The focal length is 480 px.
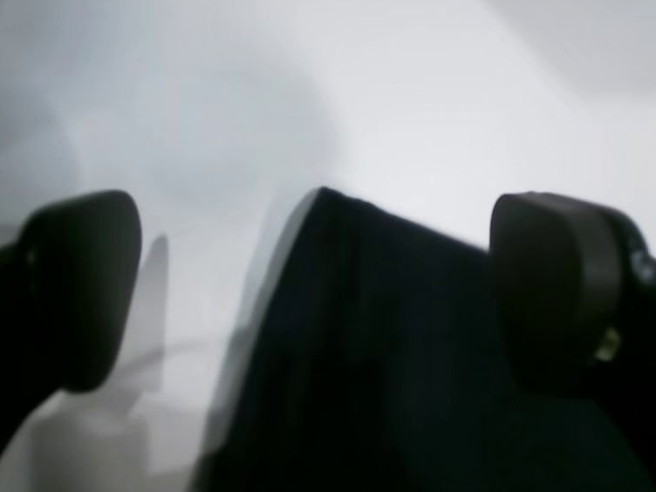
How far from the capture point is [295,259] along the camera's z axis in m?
0.155

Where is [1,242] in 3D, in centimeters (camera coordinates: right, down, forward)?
(-9.9, -0.1, 14.2)

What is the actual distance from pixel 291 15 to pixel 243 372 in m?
0.118

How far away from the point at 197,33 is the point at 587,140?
141 mm

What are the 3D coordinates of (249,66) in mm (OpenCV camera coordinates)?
(-26, -59, 153)

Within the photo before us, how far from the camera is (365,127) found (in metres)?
0.159

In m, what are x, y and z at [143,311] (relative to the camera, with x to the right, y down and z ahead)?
(-0.058, 0.020, 0.149)

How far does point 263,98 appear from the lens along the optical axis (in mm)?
153

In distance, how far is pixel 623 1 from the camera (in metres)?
0.173

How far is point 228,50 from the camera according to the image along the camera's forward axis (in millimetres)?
152

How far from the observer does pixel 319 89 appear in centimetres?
15.6

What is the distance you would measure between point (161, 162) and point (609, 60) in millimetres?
164

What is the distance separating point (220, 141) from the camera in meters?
0.151

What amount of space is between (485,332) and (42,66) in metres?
0.167

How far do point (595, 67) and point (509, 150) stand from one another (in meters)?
0.047

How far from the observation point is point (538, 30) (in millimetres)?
169

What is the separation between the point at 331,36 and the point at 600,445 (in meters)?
0.170

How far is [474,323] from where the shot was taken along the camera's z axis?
0.163m
